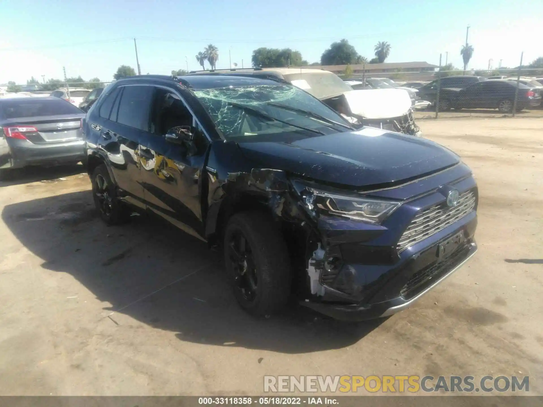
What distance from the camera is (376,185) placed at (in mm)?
2771

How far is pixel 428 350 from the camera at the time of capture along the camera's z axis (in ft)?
9.72

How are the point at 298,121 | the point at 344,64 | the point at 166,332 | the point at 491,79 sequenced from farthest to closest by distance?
the point at 344,64 > the point at 491,79 > the point at 298,121 > the point at 166,332

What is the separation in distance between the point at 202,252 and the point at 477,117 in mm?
16401

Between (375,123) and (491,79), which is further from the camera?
(491,79)

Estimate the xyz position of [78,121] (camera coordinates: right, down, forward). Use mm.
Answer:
(-3813, -1623, 8586)

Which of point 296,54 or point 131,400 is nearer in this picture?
point 131,400

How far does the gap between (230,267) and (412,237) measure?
1447 millimetres

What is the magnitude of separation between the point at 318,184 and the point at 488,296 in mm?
1906

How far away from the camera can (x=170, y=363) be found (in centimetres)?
296

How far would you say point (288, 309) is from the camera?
3.52m

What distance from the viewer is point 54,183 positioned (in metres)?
8.48

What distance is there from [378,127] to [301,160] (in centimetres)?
456

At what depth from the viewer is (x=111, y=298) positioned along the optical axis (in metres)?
3.89

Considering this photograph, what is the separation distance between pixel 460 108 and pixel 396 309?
20.1 metres

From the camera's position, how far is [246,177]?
312 cm

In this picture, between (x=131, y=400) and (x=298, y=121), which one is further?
(x=298, y=121)

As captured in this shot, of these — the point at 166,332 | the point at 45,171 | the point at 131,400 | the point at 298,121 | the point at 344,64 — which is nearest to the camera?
the point at 131,400

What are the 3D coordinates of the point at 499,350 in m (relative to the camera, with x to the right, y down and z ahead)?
(1.54, 0.99, 2.94)

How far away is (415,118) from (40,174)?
1451cm

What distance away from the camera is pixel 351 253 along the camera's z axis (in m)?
2.67

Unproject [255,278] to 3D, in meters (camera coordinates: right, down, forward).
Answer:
(-0.12, 0.56, 3.28)

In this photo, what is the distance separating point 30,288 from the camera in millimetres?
4160
